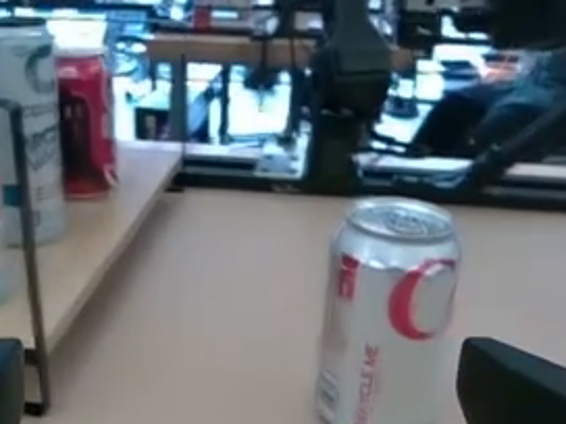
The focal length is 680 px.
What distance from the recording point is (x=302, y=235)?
670 millimetres

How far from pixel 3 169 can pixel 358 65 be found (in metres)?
0.411

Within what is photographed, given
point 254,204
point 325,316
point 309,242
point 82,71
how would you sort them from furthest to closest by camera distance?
1. point 254,204
2. point 309,242
3. point 82,71
4. point 325,316

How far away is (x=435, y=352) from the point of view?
0.375 metres

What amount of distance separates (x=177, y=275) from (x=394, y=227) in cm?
26.0

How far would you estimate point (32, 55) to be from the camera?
420 mm

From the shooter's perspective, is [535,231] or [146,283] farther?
[535,231]

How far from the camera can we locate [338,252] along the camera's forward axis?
1.196 ft

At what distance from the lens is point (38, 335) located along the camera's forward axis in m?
0.352

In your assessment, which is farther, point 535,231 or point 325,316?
point 535,231

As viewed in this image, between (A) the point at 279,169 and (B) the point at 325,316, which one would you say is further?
(A) the point at 279,169

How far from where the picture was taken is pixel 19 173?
1.052 feet

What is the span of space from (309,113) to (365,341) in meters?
0.425

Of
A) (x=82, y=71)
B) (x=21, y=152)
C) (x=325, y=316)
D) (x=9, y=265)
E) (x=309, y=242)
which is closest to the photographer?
(x=21, y=152)

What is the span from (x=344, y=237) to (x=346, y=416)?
10.4cm

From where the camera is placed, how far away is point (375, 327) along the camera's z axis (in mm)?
357

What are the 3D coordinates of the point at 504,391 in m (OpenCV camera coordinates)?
(0.031, 0.025, 0.099)

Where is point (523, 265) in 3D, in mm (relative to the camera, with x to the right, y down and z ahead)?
(213, 49, 643)

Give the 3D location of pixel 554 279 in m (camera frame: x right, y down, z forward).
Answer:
(0.231, 0.060, 0.618)

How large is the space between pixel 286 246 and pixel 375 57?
21.0 centimetres

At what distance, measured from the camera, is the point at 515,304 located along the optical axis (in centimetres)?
56.8

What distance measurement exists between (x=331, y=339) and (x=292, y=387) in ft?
0.219

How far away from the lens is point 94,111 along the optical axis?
54.0 cm
